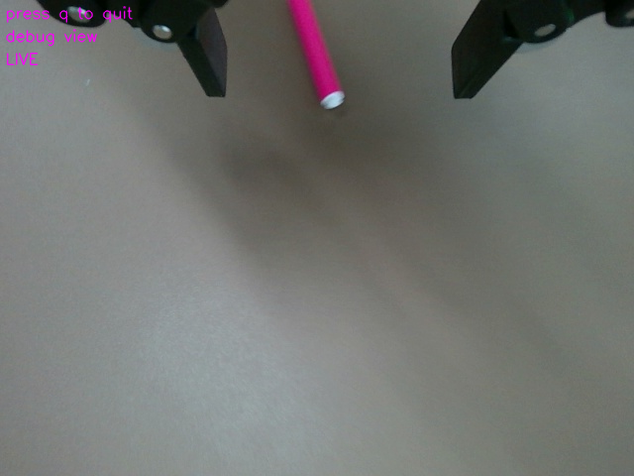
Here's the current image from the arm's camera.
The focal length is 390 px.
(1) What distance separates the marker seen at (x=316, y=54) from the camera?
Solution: 28.8 cm
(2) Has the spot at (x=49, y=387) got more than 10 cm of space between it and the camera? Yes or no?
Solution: Yes
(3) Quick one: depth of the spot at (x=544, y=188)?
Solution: 30.7 cm
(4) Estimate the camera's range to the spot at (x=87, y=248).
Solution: 24.7 cm
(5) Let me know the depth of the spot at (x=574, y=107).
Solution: 32.6 cm
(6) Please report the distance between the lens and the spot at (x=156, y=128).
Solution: 26.8 cm
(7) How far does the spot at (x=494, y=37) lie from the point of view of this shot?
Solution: 11.7 cm
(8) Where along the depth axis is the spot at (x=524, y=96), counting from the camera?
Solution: 32.0 cm
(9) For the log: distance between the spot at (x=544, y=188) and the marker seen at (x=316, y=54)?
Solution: 20.9 cm
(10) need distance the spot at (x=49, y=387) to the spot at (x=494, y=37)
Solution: 28.6 cm
